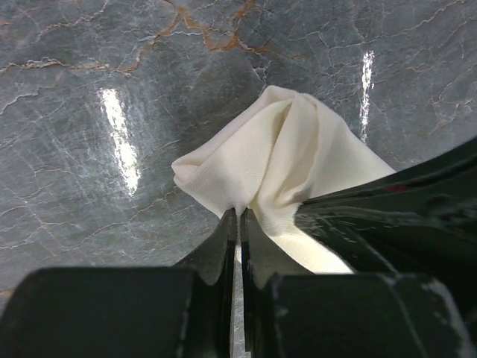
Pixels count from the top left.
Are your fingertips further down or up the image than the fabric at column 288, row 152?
Down

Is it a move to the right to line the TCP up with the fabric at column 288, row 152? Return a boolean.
True

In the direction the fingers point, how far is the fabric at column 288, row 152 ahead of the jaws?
19 millimeters

